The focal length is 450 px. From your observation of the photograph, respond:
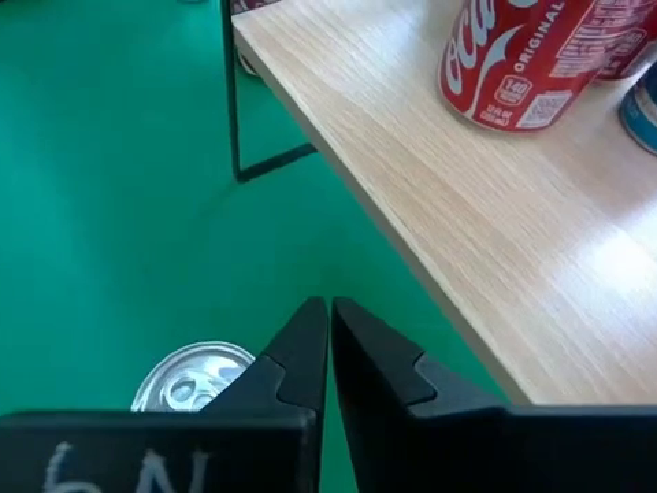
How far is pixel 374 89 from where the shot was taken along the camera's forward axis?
0.224m

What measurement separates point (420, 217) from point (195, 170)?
0.232 m

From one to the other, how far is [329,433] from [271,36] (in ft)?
0.782

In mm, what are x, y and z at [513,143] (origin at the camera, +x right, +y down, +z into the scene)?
(88, -50, 220)

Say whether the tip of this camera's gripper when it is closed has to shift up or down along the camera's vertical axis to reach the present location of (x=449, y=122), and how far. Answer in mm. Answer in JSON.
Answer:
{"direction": "up", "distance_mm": 78}

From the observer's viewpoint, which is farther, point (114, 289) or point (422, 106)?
point (114, 289)

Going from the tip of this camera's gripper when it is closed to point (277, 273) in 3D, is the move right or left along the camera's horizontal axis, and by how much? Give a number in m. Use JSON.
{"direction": "left", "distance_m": 0.041}

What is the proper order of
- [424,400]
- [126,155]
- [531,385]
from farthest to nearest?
[126,155] > [531,385] > [424,400]

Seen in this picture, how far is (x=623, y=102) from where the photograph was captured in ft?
0.774

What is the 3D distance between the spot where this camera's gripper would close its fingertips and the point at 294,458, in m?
0.076

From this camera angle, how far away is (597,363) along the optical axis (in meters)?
0.172

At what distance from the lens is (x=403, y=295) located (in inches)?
13.19

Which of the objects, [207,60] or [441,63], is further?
[207,60]

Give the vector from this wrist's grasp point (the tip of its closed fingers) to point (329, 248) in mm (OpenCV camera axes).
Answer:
(-2, -16, 236)

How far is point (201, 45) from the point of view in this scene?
432mm

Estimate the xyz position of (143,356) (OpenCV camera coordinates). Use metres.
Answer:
(-0.124, 0.073, 0.287)

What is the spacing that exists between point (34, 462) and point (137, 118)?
0.399 metres

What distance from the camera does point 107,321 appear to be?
0.295 metres

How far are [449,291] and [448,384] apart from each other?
11.7cm

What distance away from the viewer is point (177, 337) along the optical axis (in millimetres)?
296

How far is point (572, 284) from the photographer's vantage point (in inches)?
7.37

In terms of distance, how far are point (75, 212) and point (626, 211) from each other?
35.0cm

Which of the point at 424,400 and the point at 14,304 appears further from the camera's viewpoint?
the point at 14,304

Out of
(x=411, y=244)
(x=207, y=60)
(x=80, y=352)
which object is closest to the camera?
(x=411, y=244)

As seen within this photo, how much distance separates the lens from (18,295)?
0.294 metres

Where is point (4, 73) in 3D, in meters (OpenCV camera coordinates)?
(-0.300, -0.161, 0.385)

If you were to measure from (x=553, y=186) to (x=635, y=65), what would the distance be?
0.269ft
